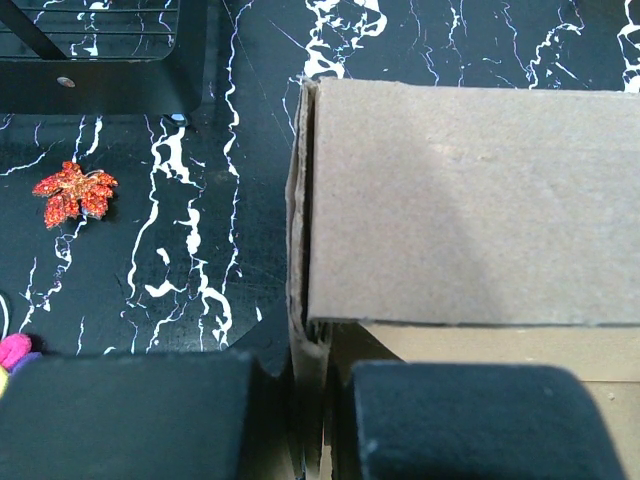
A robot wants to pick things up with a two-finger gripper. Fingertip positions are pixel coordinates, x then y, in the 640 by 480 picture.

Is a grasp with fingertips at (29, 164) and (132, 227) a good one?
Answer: Yes

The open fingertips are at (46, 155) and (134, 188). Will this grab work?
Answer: No

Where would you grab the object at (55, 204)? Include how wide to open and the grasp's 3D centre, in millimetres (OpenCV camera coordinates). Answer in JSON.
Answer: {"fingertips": [[31, 183], [122, 212]], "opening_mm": 61, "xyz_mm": [-151, -28, 238]}

